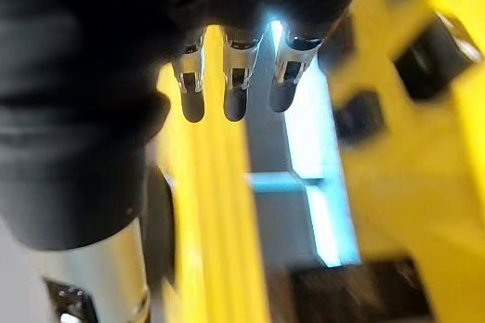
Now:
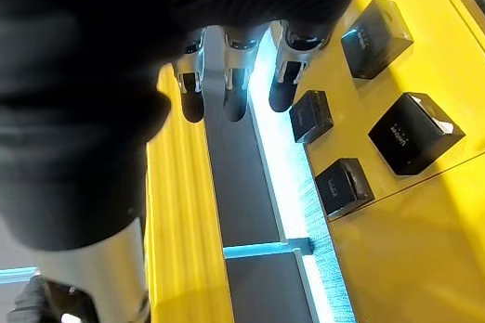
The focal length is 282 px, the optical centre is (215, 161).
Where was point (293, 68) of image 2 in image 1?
on the gripper
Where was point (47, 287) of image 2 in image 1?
on the gripper
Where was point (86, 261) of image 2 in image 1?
on the gripper
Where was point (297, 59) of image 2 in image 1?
on the gripper
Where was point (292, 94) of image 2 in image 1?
on the gripper
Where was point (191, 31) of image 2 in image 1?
on the gripper
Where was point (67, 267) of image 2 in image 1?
on the gripper
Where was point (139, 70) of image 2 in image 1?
on the gripper
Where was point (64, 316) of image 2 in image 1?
on the gripper
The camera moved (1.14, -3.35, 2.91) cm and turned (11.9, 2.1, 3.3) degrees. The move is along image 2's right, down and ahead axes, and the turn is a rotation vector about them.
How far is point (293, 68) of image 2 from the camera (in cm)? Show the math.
In image 1: it moves with the camera, so can't triangulate
Depth: about 14.2 cm
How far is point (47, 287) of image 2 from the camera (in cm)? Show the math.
In image 1: it moves with the camera, so can't triangulate
Depth: about 10.1 cm
